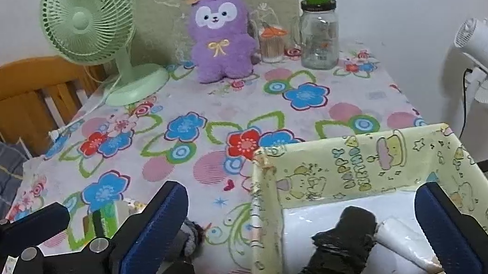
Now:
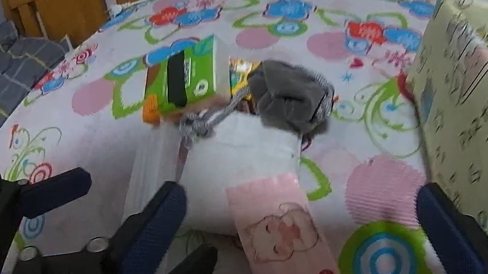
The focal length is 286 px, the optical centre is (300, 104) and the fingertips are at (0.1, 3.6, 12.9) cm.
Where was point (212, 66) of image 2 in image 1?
[116, 224]
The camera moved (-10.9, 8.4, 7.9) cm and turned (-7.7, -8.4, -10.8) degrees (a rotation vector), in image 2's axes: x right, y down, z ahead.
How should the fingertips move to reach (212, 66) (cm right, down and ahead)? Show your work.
Same point in image 1: (116, 224)
Lens distortion: too large to triangulate
Depth: about 18.8 cm
Right of the camera: about -6.0 cm
Down from the camera: about -2.6 cm
From the fingertips = (right, down, depth) - fingertips = (-6.0, -2.6, 18.8) - (0.1, 3.6, 12.9) = (-6.1, -6.2, 5.9) cm
Is that point where the fingertips would close? no
